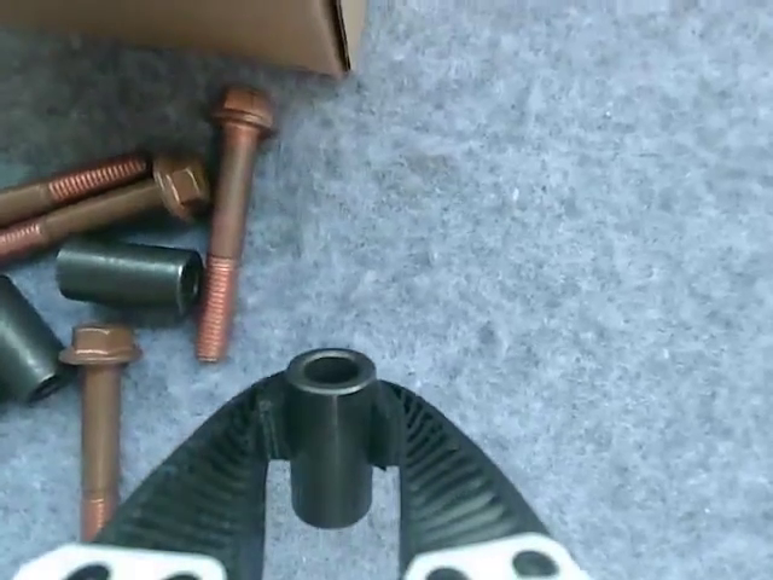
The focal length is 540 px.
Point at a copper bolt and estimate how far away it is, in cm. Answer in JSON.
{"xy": [245, 115], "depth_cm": 14.4}
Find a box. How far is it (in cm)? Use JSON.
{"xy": [312, 35], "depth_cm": 13.0}
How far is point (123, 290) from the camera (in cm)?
14.2
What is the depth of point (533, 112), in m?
0.154
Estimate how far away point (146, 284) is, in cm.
14.1
